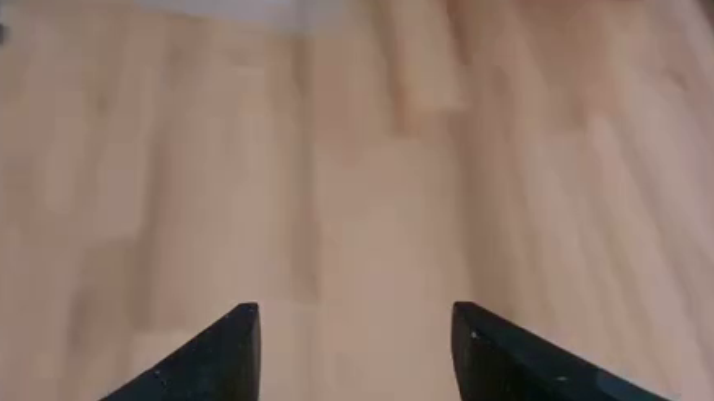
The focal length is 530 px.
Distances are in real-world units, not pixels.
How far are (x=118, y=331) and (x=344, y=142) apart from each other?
234mm

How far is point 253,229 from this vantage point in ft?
1.353

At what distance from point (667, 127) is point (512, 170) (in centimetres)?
13.8

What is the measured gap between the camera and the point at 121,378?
351 mm

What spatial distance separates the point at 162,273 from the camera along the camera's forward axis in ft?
1.286

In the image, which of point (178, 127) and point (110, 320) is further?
point (178, 127)

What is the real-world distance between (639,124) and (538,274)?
0.557 ft

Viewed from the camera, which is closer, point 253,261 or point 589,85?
point 253,261

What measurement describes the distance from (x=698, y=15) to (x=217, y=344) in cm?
59.3

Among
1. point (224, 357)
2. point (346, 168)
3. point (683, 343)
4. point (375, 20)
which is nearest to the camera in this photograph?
point (224, 357)

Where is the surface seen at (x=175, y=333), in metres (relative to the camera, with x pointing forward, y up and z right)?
(0.368, -0.096, -0.132)

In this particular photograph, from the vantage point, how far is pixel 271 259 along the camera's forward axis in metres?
0.398

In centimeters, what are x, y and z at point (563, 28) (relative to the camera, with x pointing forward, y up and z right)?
(52.1, 16.0, 19.1)

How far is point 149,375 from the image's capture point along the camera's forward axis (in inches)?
2.71

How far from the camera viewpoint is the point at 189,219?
41.6cm

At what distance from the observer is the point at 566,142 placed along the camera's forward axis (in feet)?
1.491

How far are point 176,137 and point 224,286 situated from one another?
150 mm

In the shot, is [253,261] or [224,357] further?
[253,261]

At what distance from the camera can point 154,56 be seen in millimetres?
508

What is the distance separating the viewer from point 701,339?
371mm

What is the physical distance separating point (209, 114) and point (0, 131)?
19.5 cm

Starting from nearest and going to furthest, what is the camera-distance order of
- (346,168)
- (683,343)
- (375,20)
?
(683,343) < (346,168) < (375,20)

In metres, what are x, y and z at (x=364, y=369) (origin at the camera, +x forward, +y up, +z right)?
(0.358, -0.116, 0.004)
